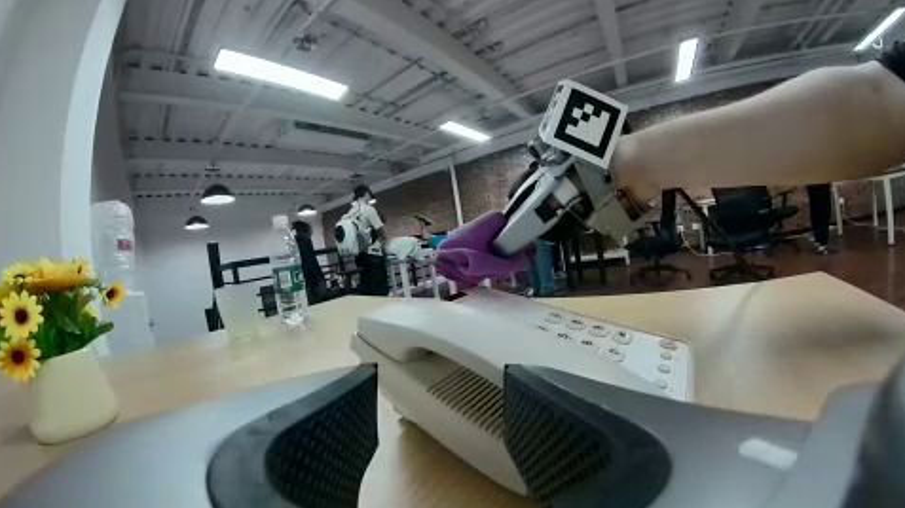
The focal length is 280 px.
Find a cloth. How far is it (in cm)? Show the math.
Position in the image: (467, 258)
Endpoints: (461, 226), (488, 278)
Size in the image = √((488 - 461)² + (278 - 226)²) = 59 px
Actual size ≈ 6.4 cm
Distance = focal length × actual size / size in the image = 280 × 6.4 / 59 = 30.4 cm
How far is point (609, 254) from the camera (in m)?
3.81
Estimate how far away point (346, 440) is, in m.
0.07
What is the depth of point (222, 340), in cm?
44.5
